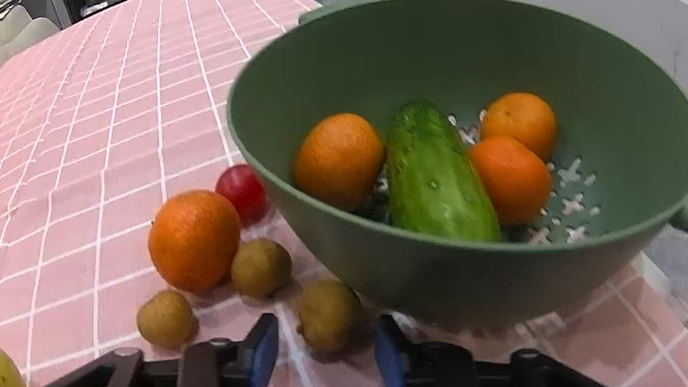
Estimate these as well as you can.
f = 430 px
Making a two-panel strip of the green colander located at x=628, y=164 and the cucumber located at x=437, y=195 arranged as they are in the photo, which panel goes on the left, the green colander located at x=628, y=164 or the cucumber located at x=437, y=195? the cucumber
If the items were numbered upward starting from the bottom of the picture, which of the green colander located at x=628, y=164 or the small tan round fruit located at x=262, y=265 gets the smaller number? the small tan round fruit
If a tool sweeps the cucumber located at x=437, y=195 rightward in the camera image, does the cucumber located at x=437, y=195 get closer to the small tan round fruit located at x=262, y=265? no
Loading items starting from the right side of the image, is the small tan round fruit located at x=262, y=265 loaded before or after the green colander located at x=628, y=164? after
